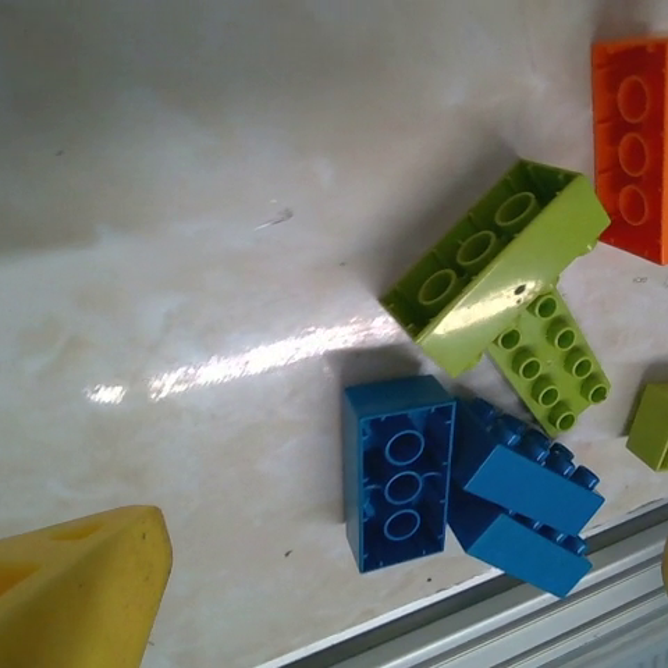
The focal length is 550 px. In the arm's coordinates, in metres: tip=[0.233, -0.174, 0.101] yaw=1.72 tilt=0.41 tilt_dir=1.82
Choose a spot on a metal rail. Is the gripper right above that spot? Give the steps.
Metal rail: at (604, 592)
Where the gripper would land: (304, 342)
Offset right in the image: about 0.149 m
Offset up in the image: about -0.174 m
Image right, in the arm's axes = (cos(yaw), sin(yaw)) = (cos(1.72), sin(1.72)) = (-0.149, 0.989)
Image up, in the arm's axes = (-sin(yaw), cos(yaw)) = (-0.989, -0.149)
Move = offset right * image right + offset up * image up = 0.149 * (-0.149, 0.989) + (-0.174) * (-0.989, -0.149) = (0.150, 0.173) m
Target = tip + move = (0.233, -0.174) + (0.150, 0.173) = (0.383, -0.001) m
Distance to move = sqrt(0.150^2 + 0.173^2) = 0.229 m
Lined up (within 0.02 m)? 0.229 >= 0.02, so no
